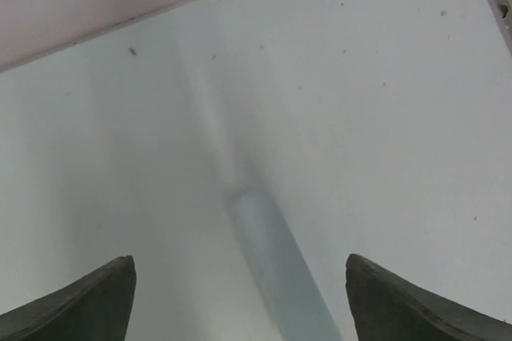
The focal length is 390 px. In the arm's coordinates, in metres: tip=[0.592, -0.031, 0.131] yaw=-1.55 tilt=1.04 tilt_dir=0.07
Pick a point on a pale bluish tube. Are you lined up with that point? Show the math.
Pale bluish tube: pixel (282, 278)
Spot straight below the gripper: (253, 269)
Error right in the image ≈ 0.018 m
Error up in the image ≈ -0.005 m
Image right, in the arm's axes = (cos(yaw), sin(yaw)) = (cos(-1.55), sin(-1.55)) = (0.021, -1.000)
Image up, in the arm's axes = (-sin(yaw), cos(yaw)) = (1.000, 0.021)
Move = error right × image right + error up × image up = 0.018 × (0.021, -1.000) + (-0.005) × (1.000, 0.021) = (-0.005, -0.018) m
New position = tip + move = (0.592, -0.031) + (-0.005, -0.018) = (0.587, -0.049) m
Distance to move = √((-0.005)² + (-0.018)²) = 0.019 m
Lined up (within 0.02 m)? 0.019 < 0.02, so yes
